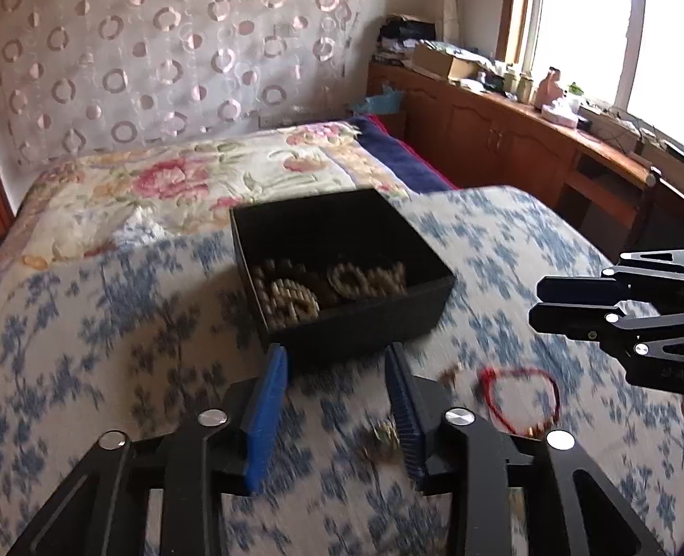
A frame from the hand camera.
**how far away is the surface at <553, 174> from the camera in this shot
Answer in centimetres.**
116.1 centimetres

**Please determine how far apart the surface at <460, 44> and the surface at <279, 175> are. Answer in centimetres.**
162.7 centimetres

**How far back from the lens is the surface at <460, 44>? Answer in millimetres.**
1705 millimetres

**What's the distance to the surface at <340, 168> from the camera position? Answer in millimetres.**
1104 millimetres

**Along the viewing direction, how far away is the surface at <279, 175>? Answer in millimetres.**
1055 millimetres

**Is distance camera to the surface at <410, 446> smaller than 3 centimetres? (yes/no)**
no

